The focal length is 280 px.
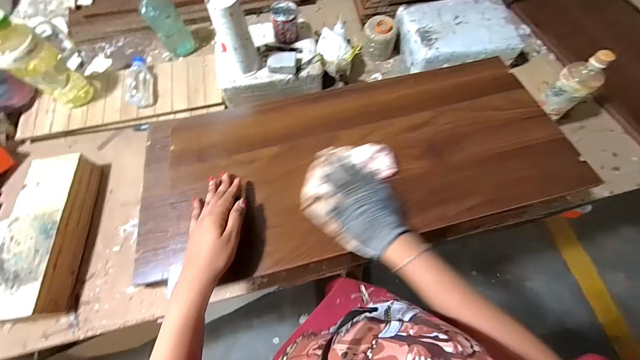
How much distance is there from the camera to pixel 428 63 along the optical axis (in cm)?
73.2

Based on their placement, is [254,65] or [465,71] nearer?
[465,71]

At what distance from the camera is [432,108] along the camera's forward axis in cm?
53.6

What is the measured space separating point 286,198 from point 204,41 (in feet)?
2.322

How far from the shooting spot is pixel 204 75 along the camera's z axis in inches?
30.43

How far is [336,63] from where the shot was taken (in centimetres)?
70.8

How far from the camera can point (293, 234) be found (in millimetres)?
445

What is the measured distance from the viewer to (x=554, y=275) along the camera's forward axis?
1.490 metres

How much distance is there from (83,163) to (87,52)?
451 millimetres

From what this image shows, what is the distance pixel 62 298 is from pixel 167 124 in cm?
39.6

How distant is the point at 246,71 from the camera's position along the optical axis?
67.3 cm

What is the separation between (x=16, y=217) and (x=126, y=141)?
276 millimetres

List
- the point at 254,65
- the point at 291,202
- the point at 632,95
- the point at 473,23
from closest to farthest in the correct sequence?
the point at 291,202
the point at 254,65
the point at 473,23
the point at 632,95

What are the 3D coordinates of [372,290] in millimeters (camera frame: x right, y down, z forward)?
(80, 167, 416)

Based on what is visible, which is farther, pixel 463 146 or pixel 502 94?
pixel 502 94

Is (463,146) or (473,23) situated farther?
(473,23)

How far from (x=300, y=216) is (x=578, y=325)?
6.133ft

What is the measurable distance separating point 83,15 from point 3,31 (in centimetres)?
34.3

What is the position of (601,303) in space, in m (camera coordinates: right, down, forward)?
(1.522, 0.670, 1.486)

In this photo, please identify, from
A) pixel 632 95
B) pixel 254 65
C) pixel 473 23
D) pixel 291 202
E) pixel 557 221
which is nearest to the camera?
pixel 291 202

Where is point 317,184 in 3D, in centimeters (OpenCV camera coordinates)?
(-0.4, 0.7, 44.7)

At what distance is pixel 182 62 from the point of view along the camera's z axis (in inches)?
31.57

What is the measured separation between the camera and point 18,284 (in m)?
0.518
